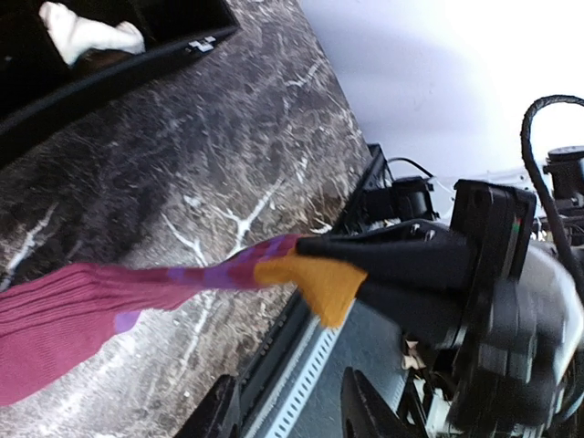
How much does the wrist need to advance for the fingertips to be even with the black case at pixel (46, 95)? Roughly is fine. 9 cm
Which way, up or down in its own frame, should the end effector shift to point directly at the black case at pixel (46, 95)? up
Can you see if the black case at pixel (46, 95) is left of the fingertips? yes
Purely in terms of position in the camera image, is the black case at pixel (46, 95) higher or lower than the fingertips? higher
